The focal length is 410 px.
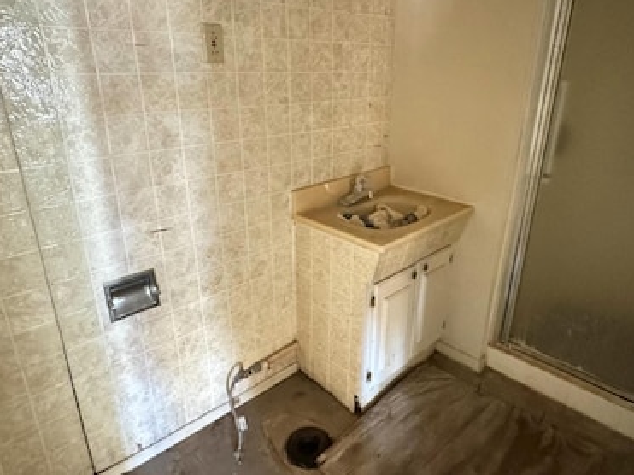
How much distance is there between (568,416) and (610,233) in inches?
33.5

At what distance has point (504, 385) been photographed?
81.2 inches

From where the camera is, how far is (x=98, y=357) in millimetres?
1484

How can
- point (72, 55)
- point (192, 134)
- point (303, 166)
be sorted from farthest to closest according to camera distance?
point (303, 166) > point (192, 134) > point (72, 55)

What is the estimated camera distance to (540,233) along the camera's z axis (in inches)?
77.3

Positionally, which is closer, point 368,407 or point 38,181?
point 38,181

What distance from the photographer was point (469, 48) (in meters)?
1.80

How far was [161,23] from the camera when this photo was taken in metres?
1.33

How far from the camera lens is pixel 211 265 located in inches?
66.5

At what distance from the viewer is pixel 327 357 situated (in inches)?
77.5

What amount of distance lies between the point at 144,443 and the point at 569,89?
2319mm

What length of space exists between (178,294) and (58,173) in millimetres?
605

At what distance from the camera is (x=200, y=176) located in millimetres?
1558

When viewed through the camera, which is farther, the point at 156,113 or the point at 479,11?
the point at 479,11

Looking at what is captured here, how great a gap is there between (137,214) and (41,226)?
28cm

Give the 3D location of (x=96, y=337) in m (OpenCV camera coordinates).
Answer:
(-0.76, 0.34, 1.46)

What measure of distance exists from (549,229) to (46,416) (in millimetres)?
2181

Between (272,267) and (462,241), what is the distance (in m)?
0.95

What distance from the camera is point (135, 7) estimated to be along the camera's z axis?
1.27m

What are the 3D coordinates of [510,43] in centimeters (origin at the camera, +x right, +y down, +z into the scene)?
(80, -81, 167)

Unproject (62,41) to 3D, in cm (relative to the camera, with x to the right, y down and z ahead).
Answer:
(-72, -55, 117)

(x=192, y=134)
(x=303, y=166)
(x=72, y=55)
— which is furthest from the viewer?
(x=303, y=166)

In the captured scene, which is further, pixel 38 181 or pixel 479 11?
pixel 479 11
